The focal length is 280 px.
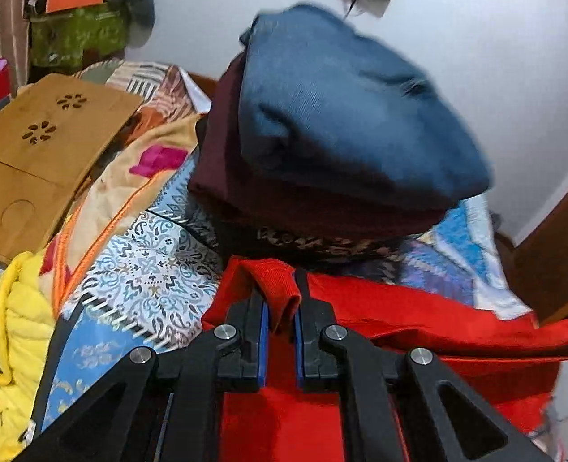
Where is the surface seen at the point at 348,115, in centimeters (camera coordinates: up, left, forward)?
(7.4, -4.2, 16.2)

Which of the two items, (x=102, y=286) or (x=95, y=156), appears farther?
(x=95, y=156)

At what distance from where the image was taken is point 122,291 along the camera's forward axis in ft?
0.655

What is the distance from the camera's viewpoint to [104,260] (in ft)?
0.682

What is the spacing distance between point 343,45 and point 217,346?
12.07 inches

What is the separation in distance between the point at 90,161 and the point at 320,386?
500 millimetres

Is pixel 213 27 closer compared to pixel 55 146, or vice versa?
pixel 55 146

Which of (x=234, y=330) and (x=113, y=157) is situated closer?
(x=234, y=330)

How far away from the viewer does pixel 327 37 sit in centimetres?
23.0

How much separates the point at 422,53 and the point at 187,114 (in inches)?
44.24

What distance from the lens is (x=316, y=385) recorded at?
7.1 cm

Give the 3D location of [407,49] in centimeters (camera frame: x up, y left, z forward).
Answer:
(85.5, -59.9, 100.3)

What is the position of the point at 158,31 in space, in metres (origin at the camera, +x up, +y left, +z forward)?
(1.049, 0.675, 1.061)

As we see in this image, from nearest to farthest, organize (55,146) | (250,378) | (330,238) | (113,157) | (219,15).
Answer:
(250,378)
(330,238)
(55,146)
(113,157)
(219,15)

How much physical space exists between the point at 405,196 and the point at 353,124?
0.258 ft

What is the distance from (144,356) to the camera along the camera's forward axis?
0.067 metres

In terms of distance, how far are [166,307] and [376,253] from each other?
0.239 meters

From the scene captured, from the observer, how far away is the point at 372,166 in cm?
17.1

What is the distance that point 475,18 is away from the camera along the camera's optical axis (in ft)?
2.531

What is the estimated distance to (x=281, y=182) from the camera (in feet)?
0.613

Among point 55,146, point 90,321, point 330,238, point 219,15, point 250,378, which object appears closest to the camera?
point 250,378

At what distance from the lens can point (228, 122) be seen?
195mm

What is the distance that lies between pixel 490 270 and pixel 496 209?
4.936 feet
